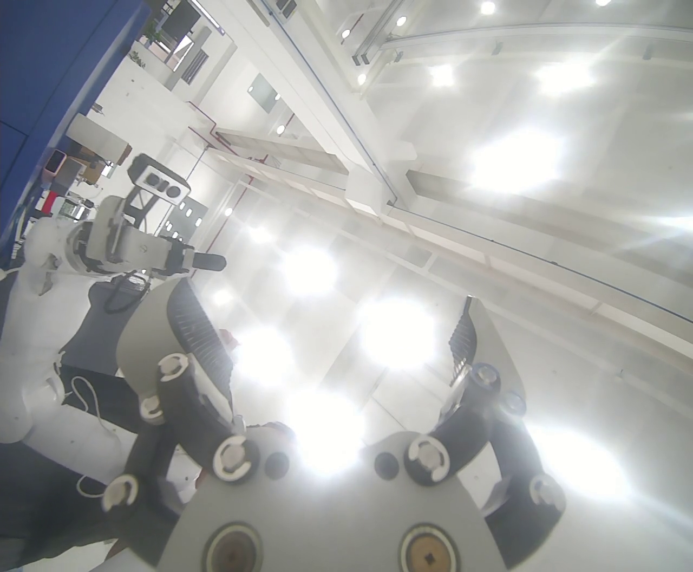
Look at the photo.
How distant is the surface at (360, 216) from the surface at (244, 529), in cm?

691.4 cm.

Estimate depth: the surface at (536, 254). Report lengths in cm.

425.4 cm.

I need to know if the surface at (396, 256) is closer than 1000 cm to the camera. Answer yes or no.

Yes.

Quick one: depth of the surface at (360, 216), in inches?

263.0 in.

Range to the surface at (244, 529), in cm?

4.8 cm.

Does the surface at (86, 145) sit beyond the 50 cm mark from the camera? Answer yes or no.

Yes.

